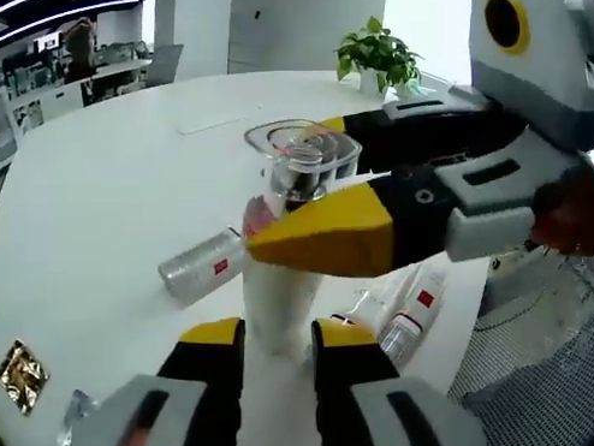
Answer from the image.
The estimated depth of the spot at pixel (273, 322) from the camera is 0.140 m.
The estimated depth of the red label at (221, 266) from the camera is 0.220 m.
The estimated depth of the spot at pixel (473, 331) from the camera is 0.212 m.
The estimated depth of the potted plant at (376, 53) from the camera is 0.850 m.
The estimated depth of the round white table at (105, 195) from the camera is 0.290 m.
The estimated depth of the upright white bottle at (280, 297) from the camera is 0.121 m.
